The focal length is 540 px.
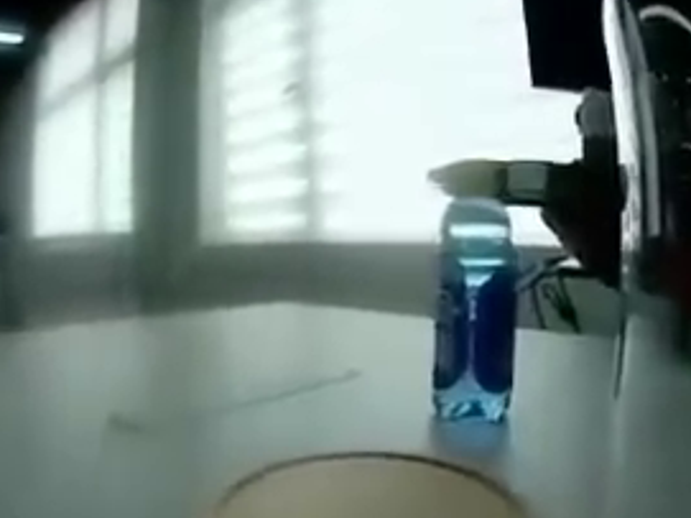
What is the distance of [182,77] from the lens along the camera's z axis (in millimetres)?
2529

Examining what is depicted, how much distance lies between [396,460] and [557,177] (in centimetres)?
24.3

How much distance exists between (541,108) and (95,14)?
3.161 meters

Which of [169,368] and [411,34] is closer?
[169,368]

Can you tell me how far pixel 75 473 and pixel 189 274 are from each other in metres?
2.215

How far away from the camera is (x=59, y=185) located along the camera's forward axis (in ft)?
11.395

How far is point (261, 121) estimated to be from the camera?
2.165 metres

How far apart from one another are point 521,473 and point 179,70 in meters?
2.662

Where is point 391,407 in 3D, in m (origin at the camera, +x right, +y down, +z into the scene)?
(0.043, 0.133, 0.477)

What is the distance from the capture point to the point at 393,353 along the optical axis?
2.365ft

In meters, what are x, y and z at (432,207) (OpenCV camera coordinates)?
(0.269, -0.162, 1.660)

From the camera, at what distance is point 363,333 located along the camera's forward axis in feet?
2.922

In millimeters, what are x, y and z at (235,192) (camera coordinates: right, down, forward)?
(-458, -288, 2254)

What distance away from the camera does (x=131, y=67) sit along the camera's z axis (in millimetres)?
2872

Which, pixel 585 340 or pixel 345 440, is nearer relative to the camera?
pixel 345 440

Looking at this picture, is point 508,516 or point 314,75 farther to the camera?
point 314,75

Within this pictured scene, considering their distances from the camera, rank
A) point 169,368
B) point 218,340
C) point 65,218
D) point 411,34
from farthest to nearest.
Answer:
point 65,218 → point 411,34 → point 218,340 → point 169,368

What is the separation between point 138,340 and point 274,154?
141.8cm

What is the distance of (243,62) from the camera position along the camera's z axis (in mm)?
2244

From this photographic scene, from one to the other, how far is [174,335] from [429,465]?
2.116ft

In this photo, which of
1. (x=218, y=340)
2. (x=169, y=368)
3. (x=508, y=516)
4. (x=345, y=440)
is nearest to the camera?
(x=508, y=516)

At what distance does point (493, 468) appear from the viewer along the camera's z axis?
0.334m

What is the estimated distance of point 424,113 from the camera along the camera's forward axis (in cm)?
168.4
